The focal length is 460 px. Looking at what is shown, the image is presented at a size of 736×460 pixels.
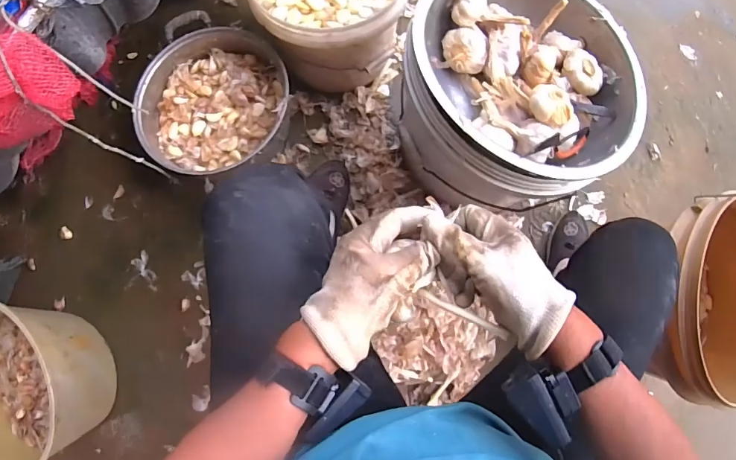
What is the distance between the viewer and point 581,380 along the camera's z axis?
12.17 inches

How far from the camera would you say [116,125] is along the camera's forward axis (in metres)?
0.878

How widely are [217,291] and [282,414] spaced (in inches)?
5.16

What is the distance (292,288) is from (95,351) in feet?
2.033

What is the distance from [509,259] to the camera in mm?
340

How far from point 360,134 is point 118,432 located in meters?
0.785

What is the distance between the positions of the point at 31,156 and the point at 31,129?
0.525 m

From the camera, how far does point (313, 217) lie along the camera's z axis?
41.6 cm

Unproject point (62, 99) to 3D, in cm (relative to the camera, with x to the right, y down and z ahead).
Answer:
(-29.7, -13.9, 37.0)

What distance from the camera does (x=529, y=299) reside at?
32.3cm

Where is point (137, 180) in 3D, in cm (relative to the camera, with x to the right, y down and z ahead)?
(-46.9, -10.8, 85.3)

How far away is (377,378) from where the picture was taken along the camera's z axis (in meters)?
0.440

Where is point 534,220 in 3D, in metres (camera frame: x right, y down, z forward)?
(0.334, -0.021, 0.866)

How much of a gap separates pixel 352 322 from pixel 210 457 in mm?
148

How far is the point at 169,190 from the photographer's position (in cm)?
86.1

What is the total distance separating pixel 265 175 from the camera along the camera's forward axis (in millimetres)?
392

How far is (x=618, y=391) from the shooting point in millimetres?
295
